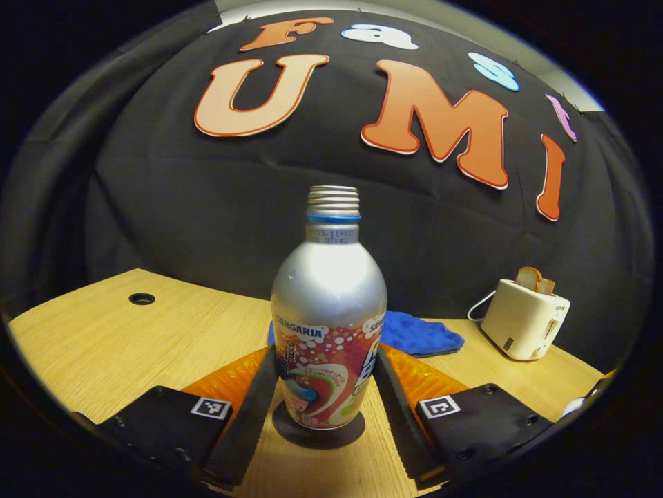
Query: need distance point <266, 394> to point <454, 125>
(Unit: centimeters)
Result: 53.7
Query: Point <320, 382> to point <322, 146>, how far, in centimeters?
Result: 37.4
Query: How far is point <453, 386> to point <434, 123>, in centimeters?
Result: 46.2
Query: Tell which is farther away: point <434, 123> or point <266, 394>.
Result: point <434, 123>
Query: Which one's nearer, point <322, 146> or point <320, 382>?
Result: point <320, 382>
